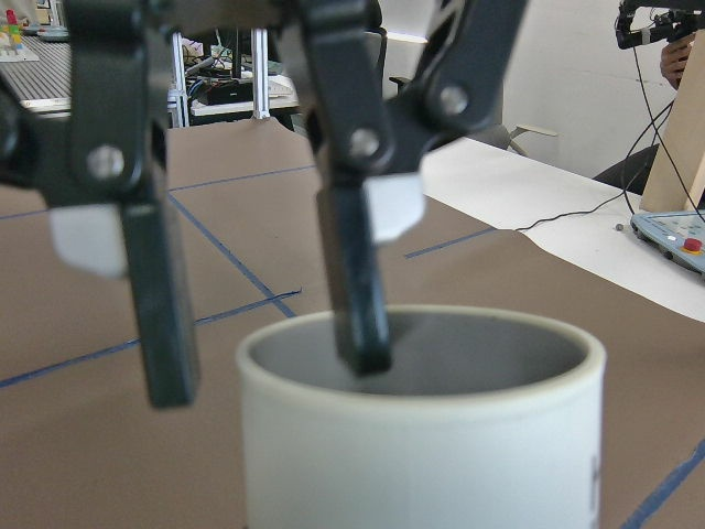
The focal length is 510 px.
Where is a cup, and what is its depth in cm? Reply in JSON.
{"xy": [476, 434], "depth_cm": 9.1}
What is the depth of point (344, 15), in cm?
9.7
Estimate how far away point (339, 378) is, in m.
0.15
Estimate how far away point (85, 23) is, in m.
0.09
